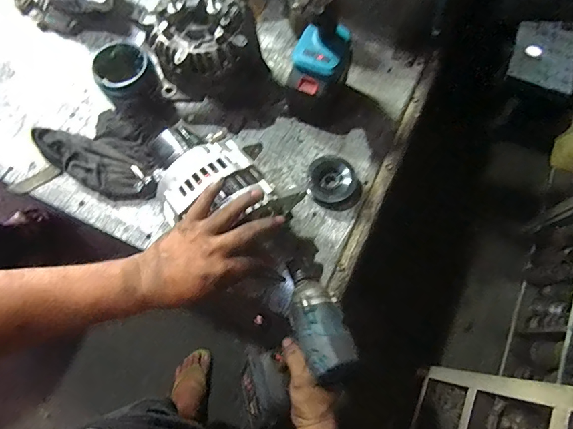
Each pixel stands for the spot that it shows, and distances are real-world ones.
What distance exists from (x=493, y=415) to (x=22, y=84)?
118.2 cm

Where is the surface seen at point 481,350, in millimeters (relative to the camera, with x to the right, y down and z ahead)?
(714, 499, 1365)

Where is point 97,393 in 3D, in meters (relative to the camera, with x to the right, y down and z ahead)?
(-0.664, 0.634, 1.382)

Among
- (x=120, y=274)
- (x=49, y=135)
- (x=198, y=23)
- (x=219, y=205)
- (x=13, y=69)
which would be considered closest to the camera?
(x=120, y=274)

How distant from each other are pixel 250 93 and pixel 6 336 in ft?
1.569

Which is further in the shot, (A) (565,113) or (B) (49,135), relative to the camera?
(A) (565,113)

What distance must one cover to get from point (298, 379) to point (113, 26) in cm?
70.7

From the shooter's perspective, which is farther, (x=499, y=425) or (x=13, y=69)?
(x=499, y=425)

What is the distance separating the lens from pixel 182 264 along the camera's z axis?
424 mm

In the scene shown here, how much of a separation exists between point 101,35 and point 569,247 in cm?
146.4

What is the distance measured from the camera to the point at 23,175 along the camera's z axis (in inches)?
25.65

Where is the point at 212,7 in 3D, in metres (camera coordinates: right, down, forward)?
(-0.100, -0.283, 0.523)

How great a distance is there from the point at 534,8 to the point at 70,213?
1.500 m

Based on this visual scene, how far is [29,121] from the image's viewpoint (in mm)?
688

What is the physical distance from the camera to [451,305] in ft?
5.068

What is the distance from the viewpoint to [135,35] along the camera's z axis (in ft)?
2.417

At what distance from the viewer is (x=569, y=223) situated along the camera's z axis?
1255 mm

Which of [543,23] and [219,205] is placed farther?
[543,23]

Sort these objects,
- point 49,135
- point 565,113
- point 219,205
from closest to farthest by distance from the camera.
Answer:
point 219,205 < point 49,135 < point 565,113

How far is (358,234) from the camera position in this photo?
602 millimetres

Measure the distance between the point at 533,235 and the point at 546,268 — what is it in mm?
136

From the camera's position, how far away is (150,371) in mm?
1441

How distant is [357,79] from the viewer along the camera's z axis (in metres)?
0.693
